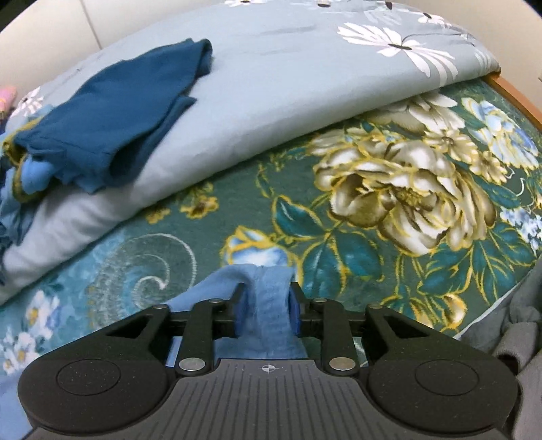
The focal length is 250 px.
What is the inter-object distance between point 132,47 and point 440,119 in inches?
34.80

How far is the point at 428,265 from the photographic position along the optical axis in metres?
0.208

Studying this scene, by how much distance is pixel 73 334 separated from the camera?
21.6 centimetres

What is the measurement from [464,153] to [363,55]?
0.218 metres

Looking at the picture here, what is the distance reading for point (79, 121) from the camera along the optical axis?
229 mm

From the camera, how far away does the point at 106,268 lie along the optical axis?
250mm

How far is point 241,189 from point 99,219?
17.4 cm

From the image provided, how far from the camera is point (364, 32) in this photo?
0.363m

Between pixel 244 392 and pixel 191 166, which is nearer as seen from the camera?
pixel 244 392

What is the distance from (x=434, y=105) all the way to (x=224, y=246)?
407 millimetres

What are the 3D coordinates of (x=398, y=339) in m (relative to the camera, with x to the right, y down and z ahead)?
(0.039, 0.032, 0.064)

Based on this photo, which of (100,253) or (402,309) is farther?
(100,253)

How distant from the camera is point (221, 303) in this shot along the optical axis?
9.8 cm

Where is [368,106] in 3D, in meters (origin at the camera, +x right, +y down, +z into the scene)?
(0.138, -0.175, 0.299)

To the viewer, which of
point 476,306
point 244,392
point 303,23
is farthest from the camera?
point 303,23

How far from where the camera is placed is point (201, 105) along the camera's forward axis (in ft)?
0.951

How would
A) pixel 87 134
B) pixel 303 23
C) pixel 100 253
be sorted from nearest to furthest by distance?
pixel 87 134, pixel 100 253, pixel 303 23

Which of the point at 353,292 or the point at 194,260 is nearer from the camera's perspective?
the point at 353,292

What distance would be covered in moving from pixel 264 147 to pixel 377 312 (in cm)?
23.9

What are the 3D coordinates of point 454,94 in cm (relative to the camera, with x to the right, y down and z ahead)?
(36.1, -26.9, 33.8)

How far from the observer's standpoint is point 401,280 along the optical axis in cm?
20.6

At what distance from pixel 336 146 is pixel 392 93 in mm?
139

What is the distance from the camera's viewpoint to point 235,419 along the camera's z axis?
0.040 meters
